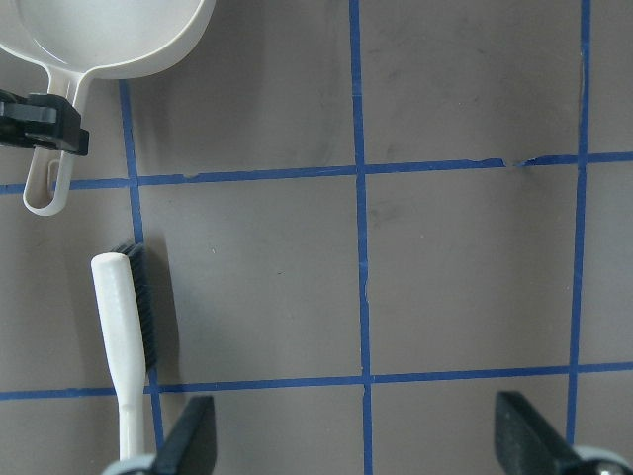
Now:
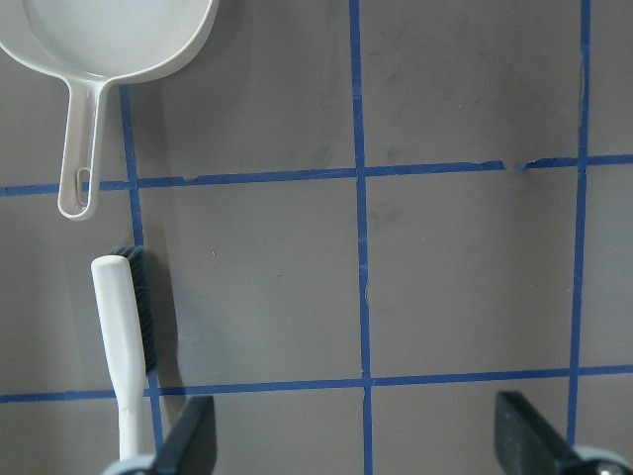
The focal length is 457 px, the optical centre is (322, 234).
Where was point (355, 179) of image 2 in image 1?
[355, 177]
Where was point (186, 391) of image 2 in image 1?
[187, 388]
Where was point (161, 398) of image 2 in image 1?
[162, 395]
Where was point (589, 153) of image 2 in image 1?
[589, 151]
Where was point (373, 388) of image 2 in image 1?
[373, 385]
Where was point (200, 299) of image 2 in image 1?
[200, 296]
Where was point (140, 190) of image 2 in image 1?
[140, 188]
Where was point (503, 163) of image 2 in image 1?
[503, 161]
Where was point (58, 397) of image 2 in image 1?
[59, 394]
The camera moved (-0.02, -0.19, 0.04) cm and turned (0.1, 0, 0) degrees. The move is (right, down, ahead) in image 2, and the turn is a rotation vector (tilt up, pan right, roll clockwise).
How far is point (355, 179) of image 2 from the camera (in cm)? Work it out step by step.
Same point in image 1: (355, 177)
Lens distortion: small
With the camera's turn undone = (355, 177) rotated by (-0.1, 0, 0) degrees = (355, 178)
Shift in y = 178 − 179 = -1 px, too small to triangulate
Estimated depth ≈ 49.0 cm
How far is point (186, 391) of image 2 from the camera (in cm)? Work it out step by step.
Same point in image 1: (187, 388)
Lens distortion: small
With the camera's turn undone = (187, 388) rotated by (-0.1, 0, 0) degrees = (187, 389)
Shift in y = 389 − 391 = -2 px, too small to triangulate
Estimated depth ≈ 52.7 cm
